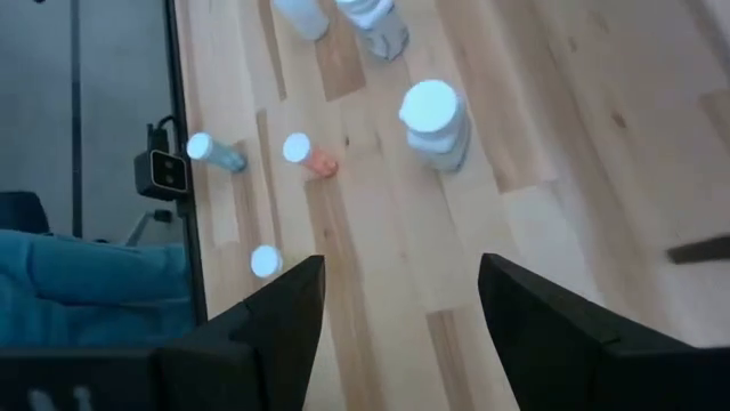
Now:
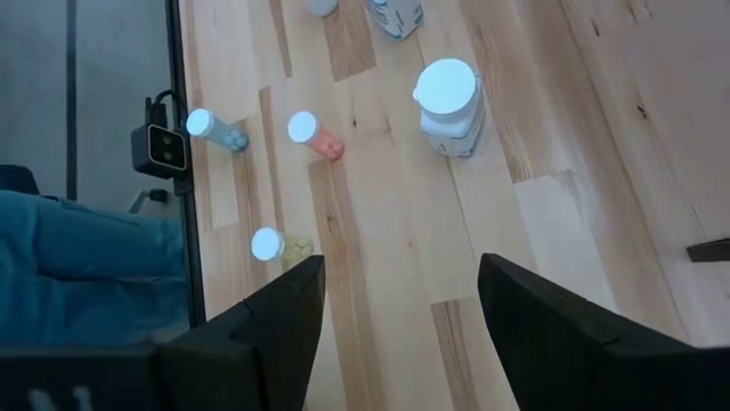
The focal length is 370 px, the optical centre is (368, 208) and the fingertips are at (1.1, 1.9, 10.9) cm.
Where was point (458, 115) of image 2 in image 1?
[442, 132]
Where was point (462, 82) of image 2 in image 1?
[444, 103]
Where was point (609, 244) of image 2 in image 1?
[595, 249]
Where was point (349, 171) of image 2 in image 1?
[344, 187]
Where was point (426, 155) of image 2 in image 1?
[415, 169]
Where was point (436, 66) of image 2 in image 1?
[419, 88]
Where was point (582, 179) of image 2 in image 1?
[566, 187]
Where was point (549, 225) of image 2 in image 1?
[537, 233]
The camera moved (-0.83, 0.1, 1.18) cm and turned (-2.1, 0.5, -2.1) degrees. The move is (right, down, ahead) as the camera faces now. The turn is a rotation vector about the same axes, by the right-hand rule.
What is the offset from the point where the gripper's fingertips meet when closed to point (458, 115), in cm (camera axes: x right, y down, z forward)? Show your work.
Same point in image 1: (442, 132)
Lens distortion: small
Corrected for the turn = (442, 132) rotated by (2.1, -0.5, 2.1) degrees = (442, 121)
Shift in x = 442 − 458 = -16 px
Pixels from centre = 442 − 368 = 74 px
Depth = (focal length × move right − pixels from centre × move ahead) / shift = (370 × (-0.83) − 74 × 1.18) / (-16) = (-307.1 − 87.32) / (-16) = -394.42 / (-16) = 24.7 cm
Right of the camera = (x − centre x) × depth / focal length = (458 − 368) × 24.7 / 370 = 6.0 cm
Down from the camera = (y − centre y) × depth / focal length = (115 − 208) × 24.7 / 370 = -6.2 cm
Offset = (right, down, depth) − fingertips = (6.0, -6.2, 24.7) − (1.1, 1.9, 10.9) = (4.9, -8.1, 13.8) cm
Is that point where the fingertips would close? no
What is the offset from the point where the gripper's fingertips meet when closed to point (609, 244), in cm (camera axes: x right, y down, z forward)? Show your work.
Same point in image 1: (595, 249)
Lens distortion: small
Corrected for the turn = (595, 249) rotated by (2.1, -0.5, 2.1) degrees = (588, 243)
Shift in x = 588 − 609 = -21 px
Pixels from centre = 588 − 368 = 220 px
Depth = (focal length × move right − pixels from centre × move ahead) / shift = (370 × (-0.83) − 220 × 1.18) / (-21) = (-307.1 − 259.6) / (-21) = -566.7 / (-21) = 27.0 cm
Right of the camera ≈ 17.8 cm
Down from the camera ≈ 2.7 cm
Offset = (right, down, depth) − fingertips = (17.8, 2.7, 27.0) − (1.1, 1.9, 10.9) = (16.7, 0.8, 16.1) cm
Is that point where the fingertips would close? no
